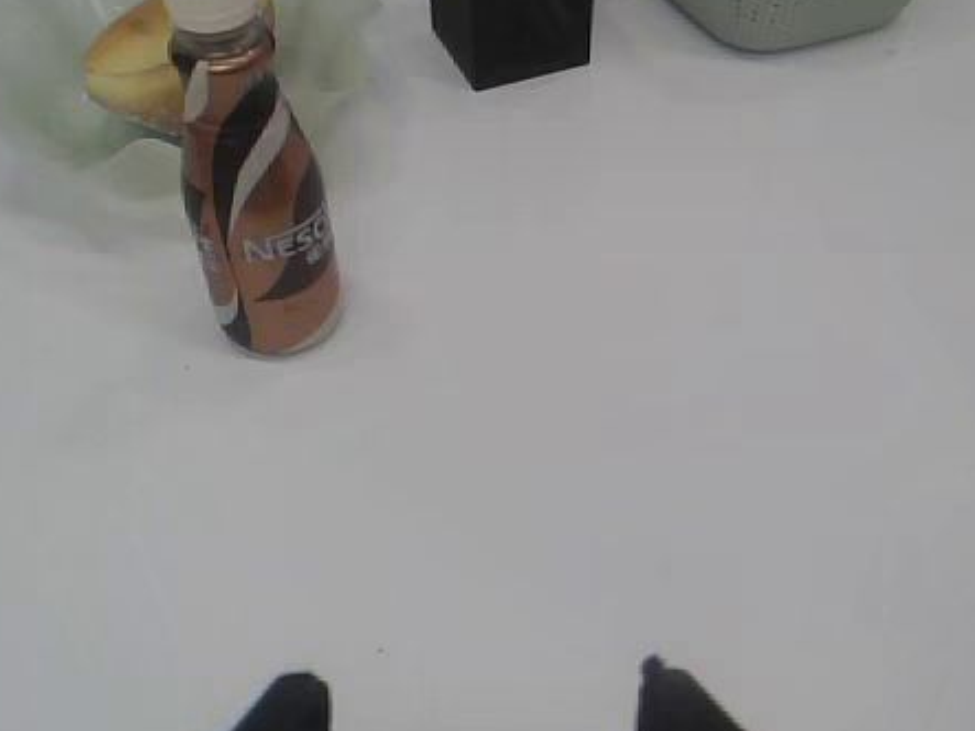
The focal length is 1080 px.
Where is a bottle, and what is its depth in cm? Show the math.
Position in the image: (252, 179)
Opposite edges: (183, 171), (308, 147)
Span in the image = sqrt((308 - 183)^2 + (171 - 147)^2) = 127 px
True span ≈ 5.0 cm
Distance from the camera = focal length * true span / span in the image = 1080 * 5.0 / 127 = 42.5 cm
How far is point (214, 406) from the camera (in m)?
0.472
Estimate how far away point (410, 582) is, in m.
0.414
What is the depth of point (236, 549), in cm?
42.5
